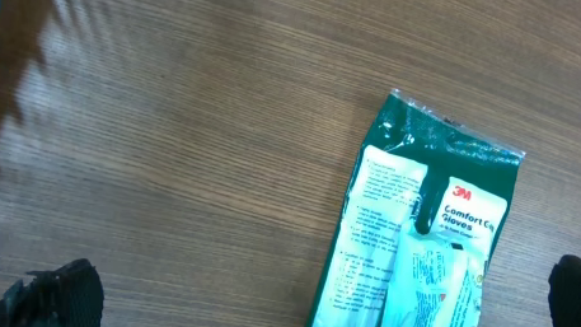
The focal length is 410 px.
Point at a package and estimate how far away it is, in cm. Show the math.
Position in the image: (431, 313)
Edge pixels: (388, 292), (479, 310)
Size in the image = sqrt((479 - 388)^2 + (310 - 292)^2) = 93 px
Physical size ≈ 6.3 cm
Distance = focal length * physical size / size in the image = 410 * 6.3 / 93 = 27.8 cm
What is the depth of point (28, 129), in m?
0.254
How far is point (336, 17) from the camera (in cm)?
31.3
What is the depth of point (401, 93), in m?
0.324
